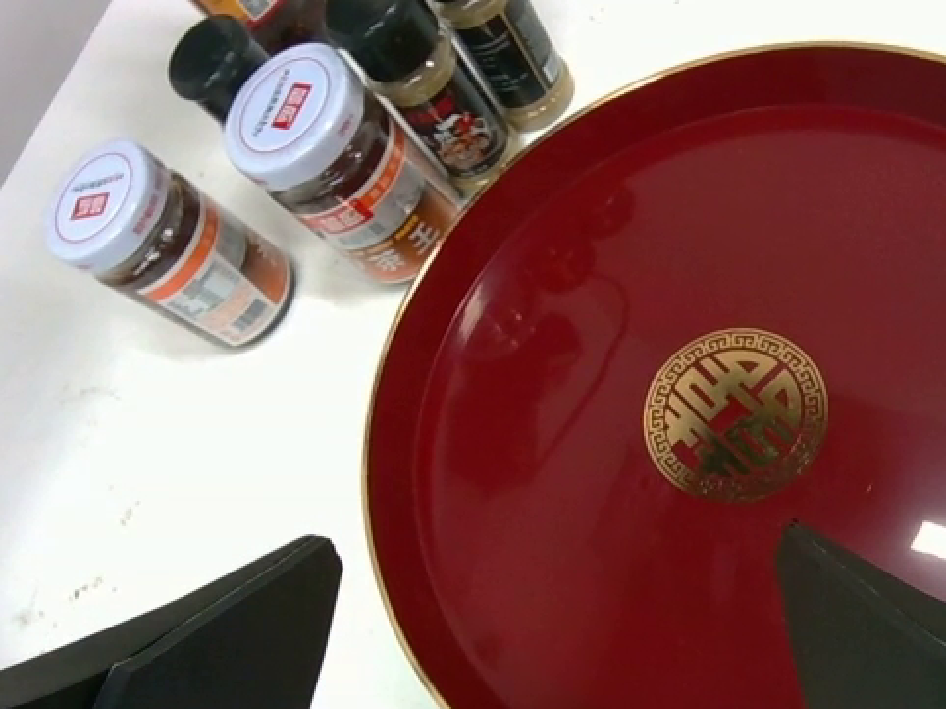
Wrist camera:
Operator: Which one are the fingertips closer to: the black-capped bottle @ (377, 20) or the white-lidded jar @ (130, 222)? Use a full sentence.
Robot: For the black-capped bottle @ (377, 20) versus the white-lidded jar @ (130, 222), the item nearer the tool tip is the black-capped bottle.
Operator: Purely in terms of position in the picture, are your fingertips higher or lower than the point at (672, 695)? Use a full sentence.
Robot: The fingertips are higher in the picture.
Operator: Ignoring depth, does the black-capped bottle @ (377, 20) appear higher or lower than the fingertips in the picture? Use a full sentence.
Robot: The black-capped bottle @ (377, 20) is higher in the picture.
